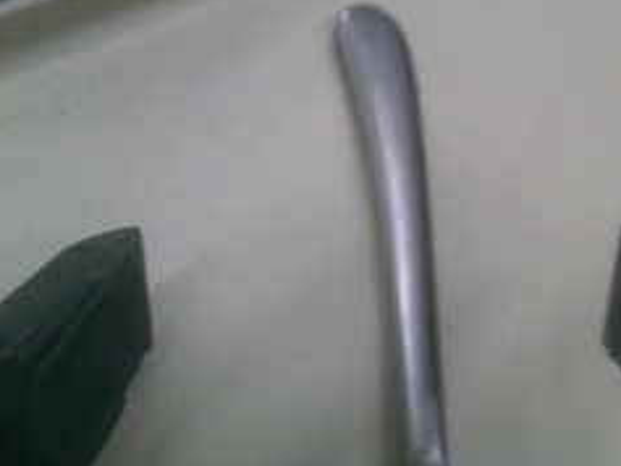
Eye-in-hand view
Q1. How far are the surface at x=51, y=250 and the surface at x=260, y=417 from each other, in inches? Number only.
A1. 2.1

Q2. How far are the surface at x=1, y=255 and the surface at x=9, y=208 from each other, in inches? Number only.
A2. 0.4

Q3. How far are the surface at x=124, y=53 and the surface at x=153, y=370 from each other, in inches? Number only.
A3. 2.8

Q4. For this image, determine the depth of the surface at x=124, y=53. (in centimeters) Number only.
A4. 12.9

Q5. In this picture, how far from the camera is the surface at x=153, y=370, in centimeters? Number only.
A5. 11.1

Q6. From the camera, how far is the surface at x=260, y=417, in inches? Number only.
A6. 4.4

